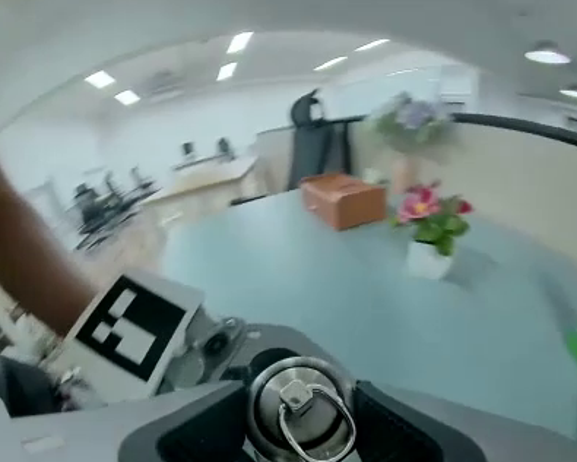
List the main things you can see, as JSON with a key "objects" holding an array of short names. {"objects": ["table", "orange-brown box", "potted plant with pink flowers", "vase of pale flowers", "black-and-white square marker", "round metal object with a ring", "black backpack", "ceiling lights"]}
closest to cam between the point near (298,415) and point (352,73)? point near (298,415)
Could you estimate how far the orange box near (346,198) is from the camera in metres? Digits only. 0.500
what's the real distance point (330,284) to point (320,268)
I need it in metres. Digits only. 0.051
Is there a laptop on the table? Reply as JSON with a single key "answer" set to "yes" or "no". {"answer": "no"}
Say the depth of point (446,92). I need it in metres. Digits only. 3.647
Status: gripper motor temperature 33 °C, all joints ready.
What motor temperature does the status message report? 33 °C
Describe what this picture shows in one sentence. A wide-angle view of an office-like room shows a table with an orange-brown box and flowers on it, with a round metal object with a ring held by a gripper in the foreground.
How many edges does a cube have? 12 edges
